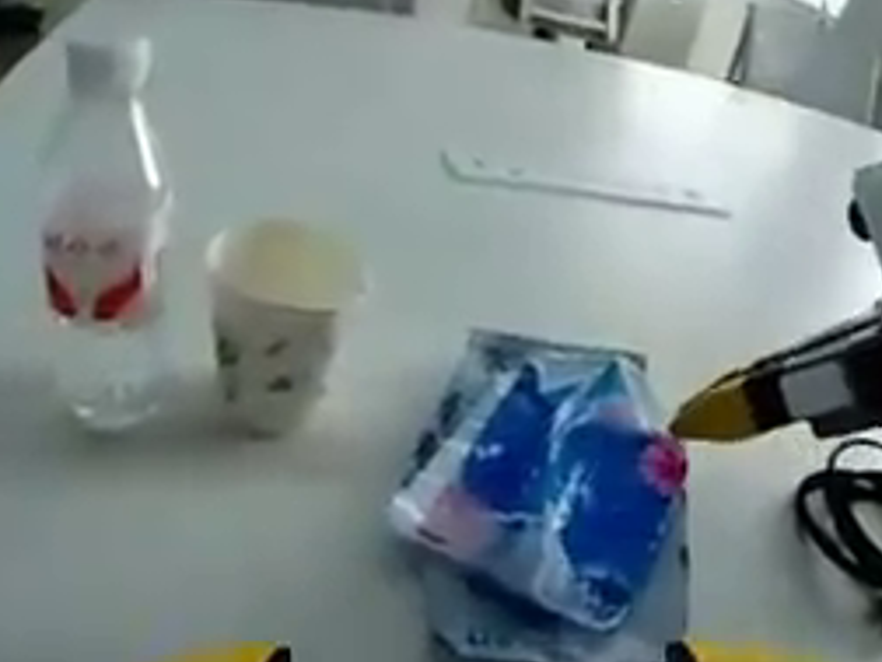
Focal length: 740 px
The cup — how long is it, in m? No need to be exact. Digits only.
0.10
closer to camera: the cup or the bottle?
bottle
